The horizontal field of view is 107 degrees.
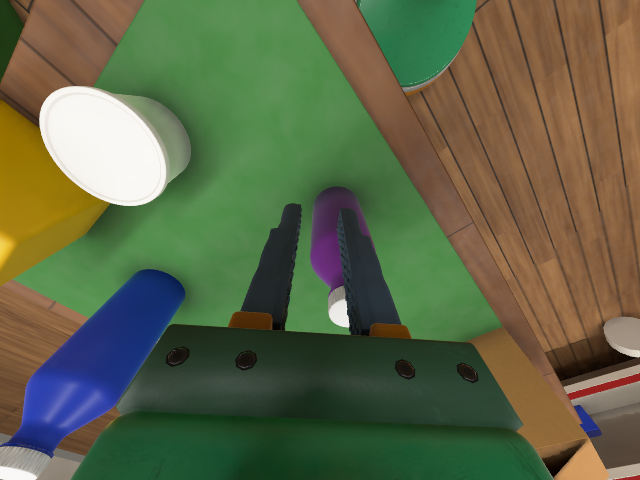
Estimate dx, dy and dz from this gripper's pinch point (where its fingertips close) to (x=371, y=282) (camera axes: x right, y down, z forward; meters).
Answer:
(0.021, 0.034, -0.070)

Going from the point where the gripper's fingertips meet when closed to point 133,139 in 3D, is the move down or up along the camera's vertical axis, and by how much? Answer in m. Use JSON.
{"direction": "up", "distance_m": 0.091}

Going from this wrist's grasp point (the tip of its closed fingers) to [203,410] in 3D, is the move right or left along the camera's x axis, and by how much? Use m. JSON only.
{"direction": "left", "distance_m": 0.022}

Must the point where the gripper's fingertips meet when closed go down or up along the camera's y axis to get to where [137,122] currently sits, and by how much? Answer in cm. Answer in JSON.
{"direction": "up", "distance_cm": 10.5}

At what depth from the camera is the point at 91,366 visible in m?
0.305

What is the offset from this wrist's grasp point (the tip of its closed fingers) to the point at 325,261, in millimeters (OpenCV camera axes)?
(6, 38, 77)

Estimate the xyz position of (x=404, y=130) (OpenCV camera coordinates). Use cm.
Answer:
(11.7, -15.2, 33.0)

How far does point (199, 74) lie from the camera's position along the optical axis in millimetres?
291

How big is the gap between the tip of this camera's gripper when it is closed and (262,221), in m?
0.251

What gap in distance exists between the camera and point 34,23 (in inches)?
10.66

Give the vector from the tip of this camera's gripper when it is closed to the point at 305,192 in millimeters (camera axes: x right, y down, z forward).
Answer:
(-22, -58, 204)

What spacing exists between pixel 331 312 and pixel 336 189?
0.670 ft

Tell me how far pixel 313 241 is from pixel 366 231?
6.1cm

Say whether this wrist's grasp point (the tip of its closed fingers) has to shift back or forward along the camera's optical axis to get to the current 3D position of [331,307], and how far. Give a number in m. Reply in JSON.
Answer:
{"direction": "forward", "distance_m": 0.034}

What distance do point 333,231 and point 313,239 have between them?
0.104 ft

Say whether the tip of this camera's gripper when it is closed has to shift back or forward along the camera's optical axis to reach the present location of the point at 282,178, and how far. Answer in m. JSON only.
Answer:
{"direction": "forward", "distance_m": 0.193}

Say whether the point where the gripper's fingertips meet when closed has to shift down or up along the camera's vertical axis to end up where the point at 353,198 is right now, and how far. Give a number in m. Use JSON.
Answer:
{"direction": "up", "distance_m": 0.044}

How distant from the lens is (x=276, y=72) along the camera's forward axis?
0.952ft

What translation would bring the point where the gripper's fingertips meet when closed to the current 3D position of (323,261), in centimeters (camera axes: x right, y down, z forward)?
(0.4, 3.8, 7.9)

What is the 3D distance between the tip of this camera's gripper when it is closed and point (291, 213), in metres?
0.027
